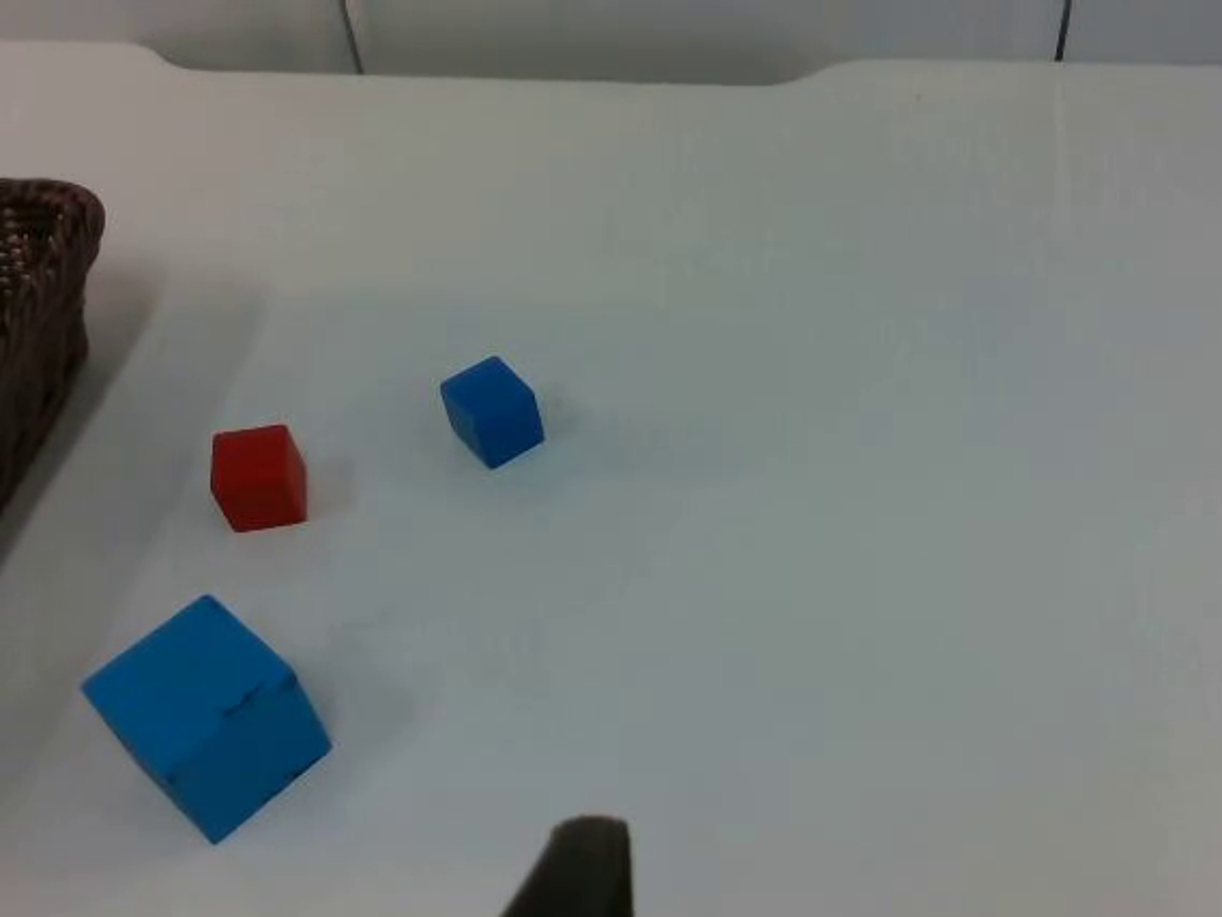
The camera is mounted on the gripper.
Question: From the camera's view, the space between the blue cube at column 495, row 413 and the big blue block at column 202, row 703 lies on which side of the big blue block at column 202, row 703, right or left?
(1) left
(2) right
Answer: (2)

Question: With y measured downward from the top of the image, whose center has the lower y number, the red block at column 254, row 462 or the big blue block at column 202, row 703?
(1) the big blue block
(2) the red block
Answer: (2)

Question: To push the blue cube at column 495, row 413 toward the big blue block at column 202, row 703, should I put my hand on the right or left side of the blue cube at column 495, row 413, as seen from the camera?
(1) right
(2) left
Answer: (1)

